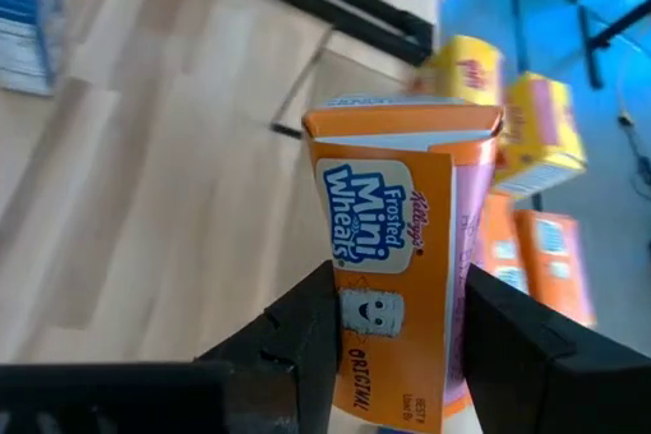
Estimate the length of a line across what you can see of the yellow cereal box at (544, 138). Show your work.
True size ≈ 8.2 cm
Edges: (537, 192), (552, 81)
Size in the image = √((552 - 537)² + (192 - 81)²) = 112 px
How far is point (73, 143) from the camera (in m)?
0.385
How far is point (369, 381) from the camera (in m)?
0.093
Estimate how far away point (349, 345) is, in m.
0.092
